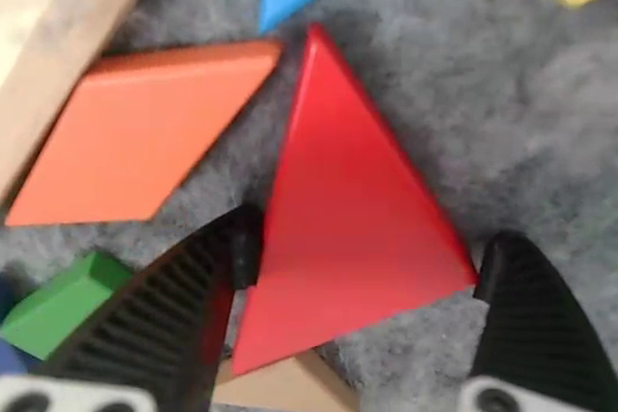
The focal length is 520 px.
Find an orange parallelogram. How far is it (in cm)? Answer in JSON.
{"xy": [142, 137], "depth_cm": 9.6}
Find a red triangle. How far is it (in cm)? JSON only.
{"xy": [351, 178], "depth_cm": 9.9}
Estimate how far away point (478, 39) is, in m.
0.089
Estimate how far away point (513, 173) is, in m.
0.103
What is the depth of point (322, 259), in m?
0.111
